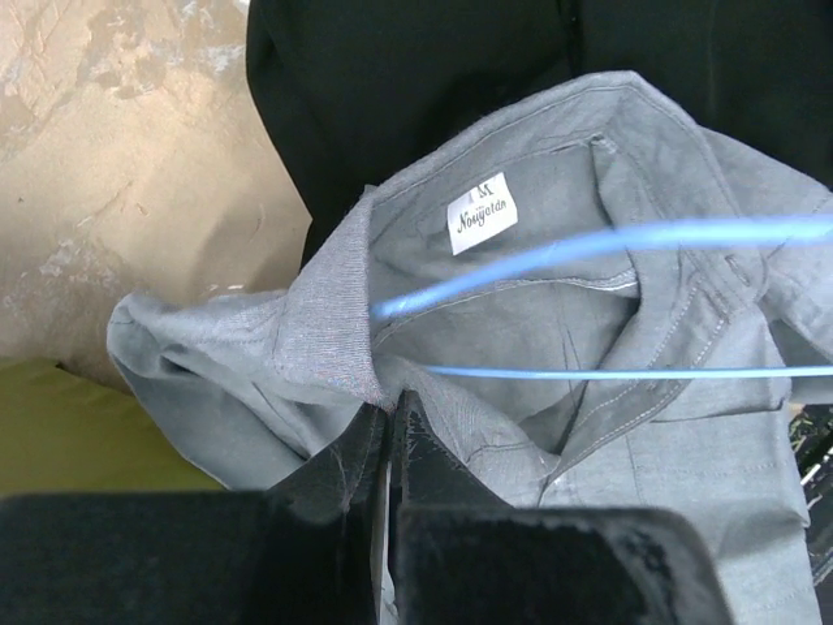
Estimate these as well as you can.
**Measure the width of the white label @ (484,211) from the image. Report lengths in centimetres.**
2.8cm

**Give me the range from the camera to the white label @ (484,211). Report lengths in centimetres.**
20.3cm

